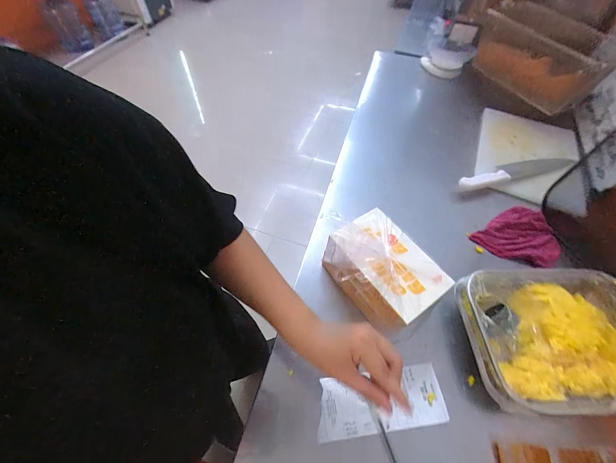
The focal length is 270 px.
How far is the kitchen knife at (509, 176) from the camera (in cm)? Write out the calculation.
Edge pixels: (459, 189), (571, 159)
True size parallel to the image plane ≈ 28.3 cm
Size in pixels = √((571 − 459)² + (189 − 159)²) = 116 px
Distance from the camera = focal length × true size ÷ size in pixels = 270 × 28.3 ÷ 116 = 65.9 cm
